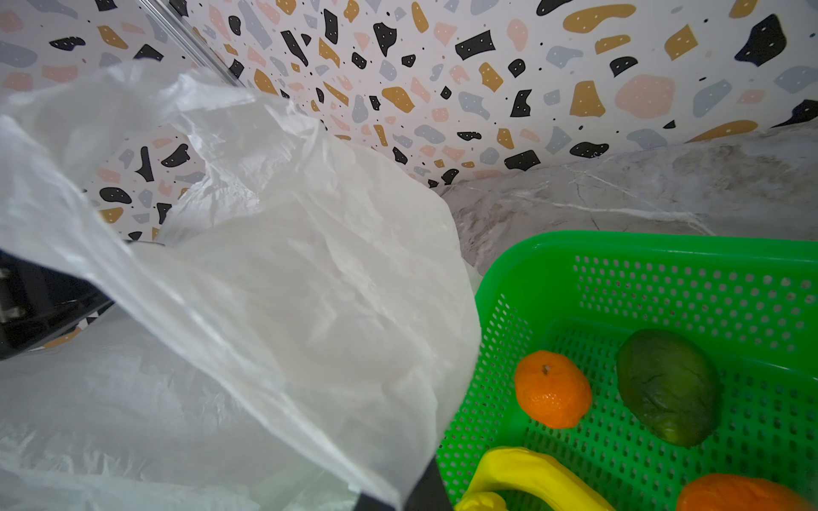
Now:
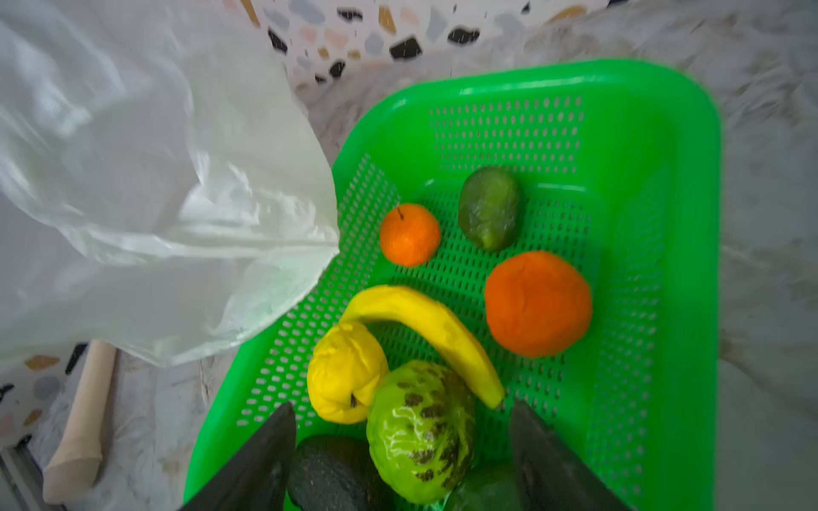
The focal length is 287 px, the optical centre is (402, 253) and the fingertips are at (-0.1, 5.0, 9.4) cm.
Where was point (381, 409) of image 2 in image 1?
out of view
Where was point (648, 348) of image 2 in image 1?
out of view
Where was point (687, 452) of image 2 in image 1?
out of view
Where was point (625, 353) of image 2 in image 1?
out of view
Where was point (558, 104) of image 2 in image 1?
[770, 282]
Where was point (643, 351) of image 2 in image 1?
out of view
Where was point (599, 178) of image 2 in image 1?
out of view
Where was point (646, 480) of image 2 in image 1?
out of view
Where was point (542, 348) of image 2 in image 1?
out of view
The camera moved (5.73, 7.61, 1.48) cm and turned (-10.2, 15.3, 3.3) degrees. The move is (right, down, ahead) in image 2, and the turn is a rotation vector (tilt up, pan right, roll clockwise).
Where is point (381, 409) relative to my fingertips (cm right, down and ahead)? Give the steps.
Same point in image 1: out of view, so can't triangulate
Depth by eye ≈ 19.2 cm
Right of the camera ≈ -1.4 cm
Down from the camera ≈ 9.8 cm
From the fingertips = (right, down, depth) - fingertips = (-1.4, 9.8, 19.2) - (-0.1, 5.0, 9.4) = (-1.3, 4.8, 9.8) cm
If I closed now, would that point be between the fingertips? no
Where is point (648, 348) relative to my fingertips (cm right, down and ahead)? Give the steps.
Same point in image 1: out of view, so can't triangulate
Depth by eye ≈ 14.0 cm
Right of the camera ≈ 12.1 cm
Down from the camera ≈ 4.4 cm
From the fingertips = (right, down, depth) - fingertips = (12.1, 4.4, 14.0) - (-0.1, 5.0, 9.4) = (12.2, -0.6, 4.6) cm
If I closed now, would that point be between the fingertips? no
